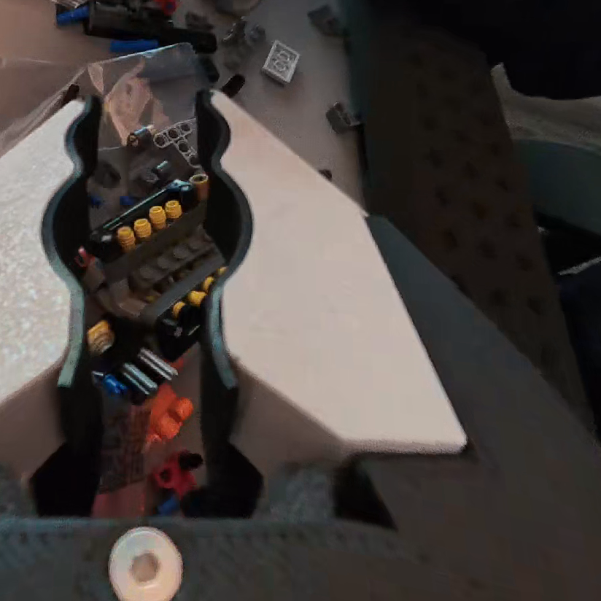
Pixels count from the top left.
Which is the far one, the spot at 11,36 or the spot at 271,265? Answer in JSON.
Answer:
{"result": "spot at 11,36"}
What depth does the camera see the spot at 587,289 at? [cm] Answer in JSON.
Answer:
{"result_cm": 44.1}
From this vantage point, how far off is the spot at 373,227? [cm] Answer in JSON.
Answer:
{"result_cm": 9.7}
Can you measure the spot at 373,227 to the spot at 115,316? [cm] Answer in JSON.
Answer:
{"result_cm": 13.8}
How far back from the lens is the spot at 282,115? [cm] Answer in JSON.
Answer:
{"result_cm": 30.0}
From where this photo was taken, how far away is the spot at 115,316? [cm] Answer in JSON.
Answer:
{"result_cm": 21.0}
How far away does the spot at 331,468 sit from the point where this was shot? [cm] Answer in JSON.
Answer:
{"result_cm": 7.1}
